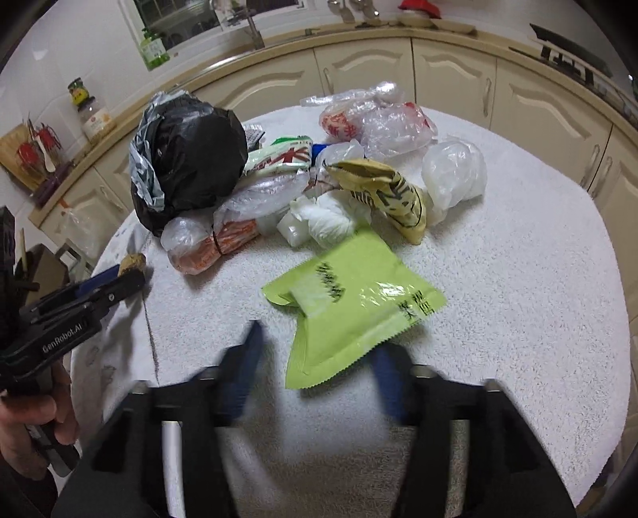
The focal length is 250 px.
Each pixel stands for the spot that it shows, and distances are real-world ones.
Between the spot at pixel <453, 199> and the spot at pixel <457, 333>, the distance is 3.0 inches.
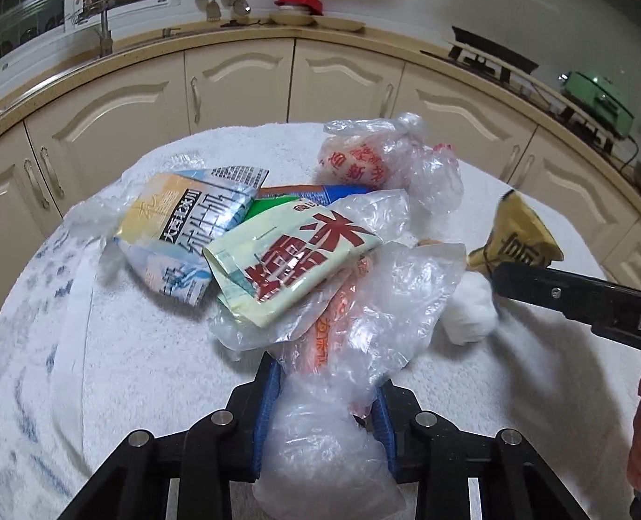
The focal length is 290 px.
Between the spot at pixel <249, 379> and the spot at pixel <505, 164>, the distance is 32.7 inches.
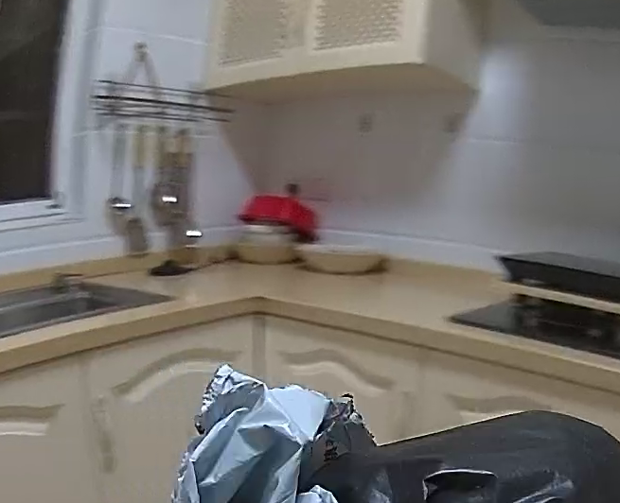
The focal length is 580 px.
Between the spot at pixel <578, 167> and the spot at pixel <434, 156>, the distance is 15.7 inches.
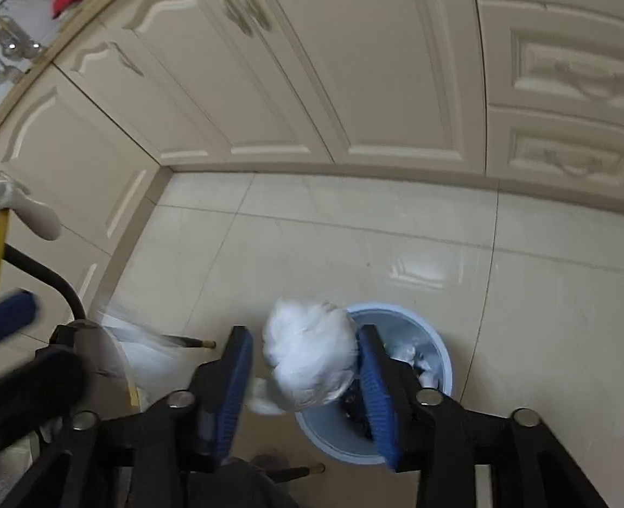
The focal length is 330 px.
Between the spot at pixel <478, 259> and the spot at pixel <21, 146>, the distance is 53.4 inches.
